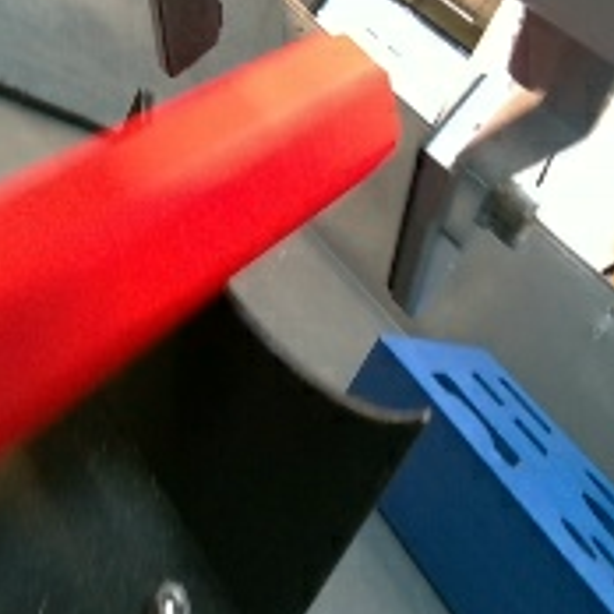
The point at (382, 217) to the point at (375, 185), how far in mm? Answer: 28
How far is the point at (382, 217) from me, looking through this camera in mm? Answer: 585
please estimate depth for the point at (344, 146)
Give it in mm. Answer: 156
What's the camera depth reading for the point at (315, 298) in mm? Answer: 449
What's the depth of the point at (58, 326) in this frame in mm? Answer: 105
